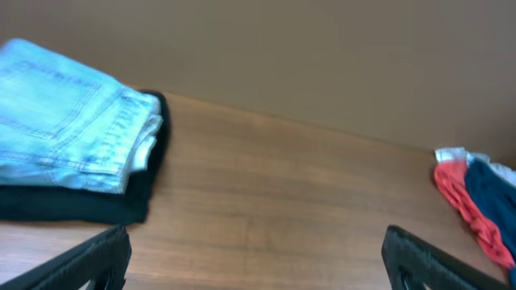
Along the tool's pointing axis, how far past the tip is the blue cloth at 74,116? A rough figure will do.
28 centimetres

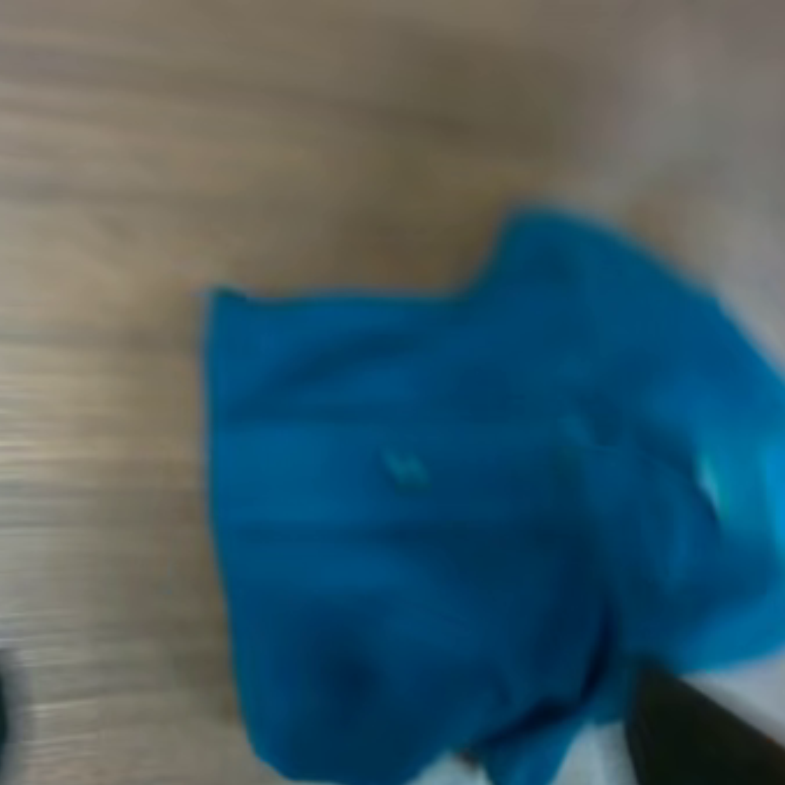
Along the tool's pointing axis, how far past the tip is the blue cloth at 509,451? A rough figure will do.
21 centimetres

